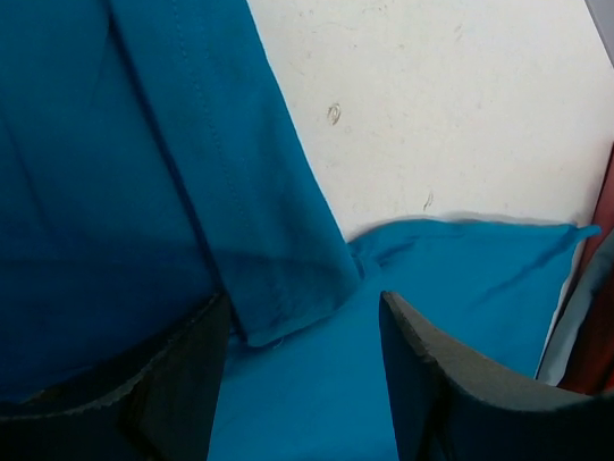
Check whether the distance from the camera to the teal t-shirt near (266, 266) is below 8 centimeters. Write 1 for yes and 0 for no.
0

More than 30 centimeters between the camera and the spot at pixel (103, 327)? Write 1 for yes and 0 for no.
0

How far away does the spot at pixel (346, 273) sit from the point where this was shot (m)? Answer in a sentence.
The spot at pixel (346, 273) sits 0.183 meters from the camera.

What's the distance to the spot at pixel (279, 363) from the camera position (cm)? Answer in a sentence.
In this image, the depth of the spot at pixel (279, 363) is roughly 18.4 centimeters.

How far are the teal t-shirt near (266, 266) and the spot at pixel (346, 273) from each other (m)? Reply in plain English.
Straight-line distance, the teal t-shirt near (266, 266) to the spot at pixel (346, 273): 0.039 meters.

